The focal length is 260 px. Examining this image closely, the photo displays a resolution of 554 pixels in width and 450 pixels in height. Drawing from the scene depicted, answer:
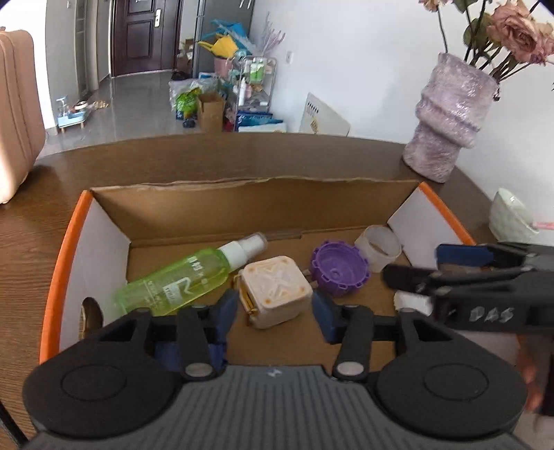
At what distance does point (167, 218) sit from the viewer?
0.20 metres

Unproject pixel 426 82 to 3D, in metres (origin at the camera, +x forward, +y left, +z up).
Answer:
(0.585, -0.451, 0.443)

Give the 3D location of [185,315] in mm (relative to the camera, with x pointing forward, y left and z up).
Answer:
(89, 34, -32)

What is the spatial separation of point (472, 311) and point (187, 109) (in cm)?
237.3

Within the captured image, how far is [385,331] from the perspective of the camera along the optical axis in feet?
0.29

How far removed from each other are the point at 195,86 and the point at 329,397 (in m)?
2.58

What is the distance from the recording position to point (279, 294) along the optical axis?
0.17 meters

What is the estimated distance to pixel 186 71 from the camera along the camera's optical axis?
3.04 metres

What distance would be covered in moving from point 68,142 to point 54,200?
228.0 centimetres

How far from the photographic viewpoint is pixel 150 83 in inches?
115.22

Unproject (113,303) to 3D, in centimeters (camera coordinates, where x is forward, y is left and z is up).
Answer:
(15.4, 11.6, -5.2)

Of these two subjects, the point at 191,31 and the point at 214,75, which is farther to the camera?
the point at 191,31

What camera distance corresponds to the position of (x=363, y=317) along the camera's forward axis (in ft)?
0.29

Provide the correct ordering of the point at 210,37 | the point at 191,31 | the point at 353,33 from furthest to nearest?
1. the point at 191,31
2. the point at 210,37
3. the point at 353,33

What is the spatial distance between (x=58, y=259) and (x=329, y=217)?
0.23 m

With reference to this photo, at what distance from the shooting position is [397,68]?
0.68 meters

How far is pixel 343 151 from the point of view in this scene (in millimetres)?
420

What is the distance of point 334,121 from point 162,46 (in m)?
3.81

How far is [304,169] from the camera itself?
353 mm

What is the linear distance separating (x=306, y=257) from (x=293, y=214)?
42mm

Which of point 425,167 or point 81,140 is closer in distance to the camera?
point 425,167

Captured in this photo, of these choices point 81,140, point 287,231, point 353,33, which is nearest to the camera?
point 287,231

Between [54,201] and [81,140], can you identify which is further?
[81,140]
